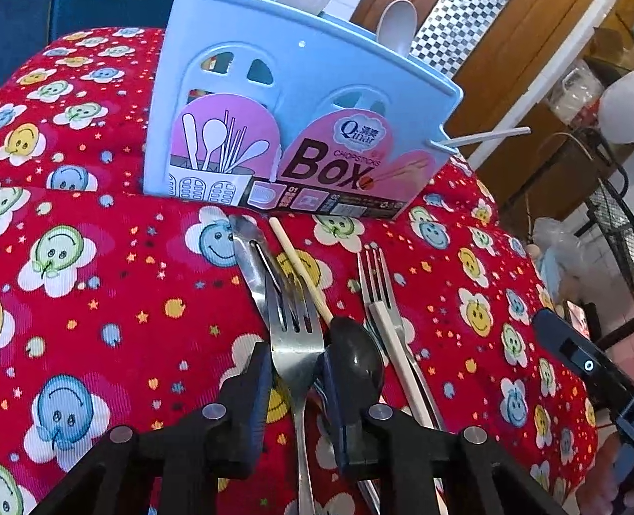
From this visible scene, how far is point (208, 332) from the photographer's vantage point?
122 mm

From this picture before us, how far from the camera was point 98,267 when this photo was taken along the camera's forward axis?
0.114 meters

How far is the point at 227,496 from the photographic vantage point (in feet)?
0.284

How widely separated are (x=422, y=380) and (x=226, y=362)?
0.101 metres

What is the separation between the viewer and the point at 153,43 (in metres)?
0.260

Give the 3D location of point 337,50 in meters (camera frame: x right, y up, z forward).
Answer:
(0.010, 0.087, 0.109)

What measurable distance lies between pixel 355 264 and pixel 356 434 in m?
0.118

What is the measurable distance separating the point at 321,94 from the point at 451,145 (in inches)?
4.55

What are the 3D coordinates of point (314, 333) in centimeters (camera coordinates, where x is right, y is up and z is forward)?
(-0.1, -3.3, 13.0)

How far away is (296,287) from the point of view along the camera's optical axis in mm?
149

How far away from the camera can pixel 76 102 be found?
16.0cm

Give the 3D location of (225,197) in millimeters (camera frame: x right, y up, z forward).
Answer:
(-50, 33, 163)

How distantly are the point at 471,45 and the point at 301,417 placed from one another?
62.07 inches

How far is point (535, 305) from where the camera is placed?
0.259 meters

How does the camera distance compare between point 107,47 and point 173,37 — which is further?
point 107,47

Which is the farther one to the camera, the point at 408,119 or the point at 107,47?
the point at 107,47

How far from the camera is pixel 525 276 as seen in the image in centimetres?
28.1

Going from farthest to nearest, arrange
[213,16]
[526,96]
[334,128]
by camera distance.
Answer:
[526,96] > [334,128] > [213,16]

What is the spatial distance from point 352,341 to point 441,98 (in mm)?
132

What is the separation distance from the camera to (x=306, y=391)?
0.117m

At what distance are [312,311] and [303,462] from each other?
68 millimetres

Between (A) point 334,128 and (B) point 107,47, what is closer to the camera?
(A) point 334,128

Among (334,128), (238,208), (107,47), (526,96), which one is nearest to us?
(334,128)
